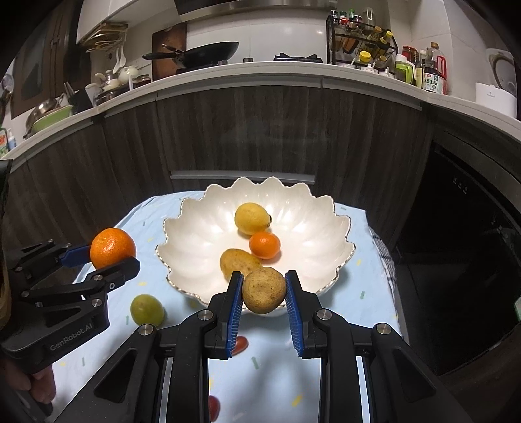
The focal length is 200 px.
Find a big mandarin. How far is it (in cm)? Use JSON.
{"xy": [113, 244], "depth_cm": 13.0}
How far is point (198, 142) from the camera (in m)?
0.665
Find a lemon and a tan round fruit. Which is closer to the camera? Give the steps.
Lemon: pixel (252, 219), depth ≈ 32.1 cm
Tan round fruit: pixel (264, 285), depth ≈ 10.4 cm
Comparison: 10.4 < 32.1
Closer to the camera: tan round fruit
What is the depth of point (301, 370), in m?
0.177
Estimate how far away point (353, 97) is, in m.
0.478
